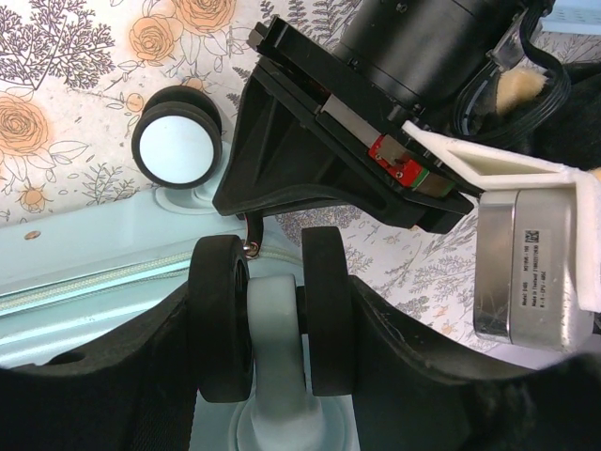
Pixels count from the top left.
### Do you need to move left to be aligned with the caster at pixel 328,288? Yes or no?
No

